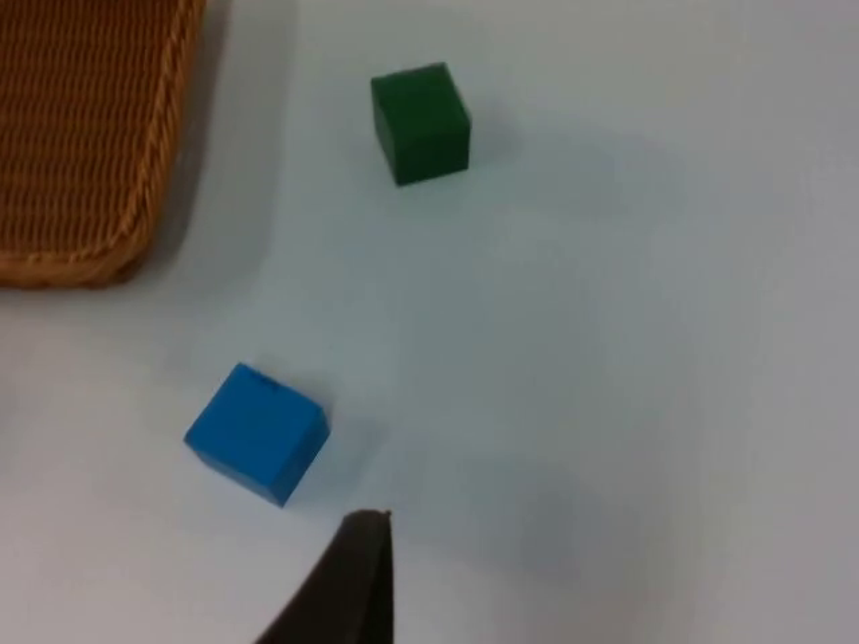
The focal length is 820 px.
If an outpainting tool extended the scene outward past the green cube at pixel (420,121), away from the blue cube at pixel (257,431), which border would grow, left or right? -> Right
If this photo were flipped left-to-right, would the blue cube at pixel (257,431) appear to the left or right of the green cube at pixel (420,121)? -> Right
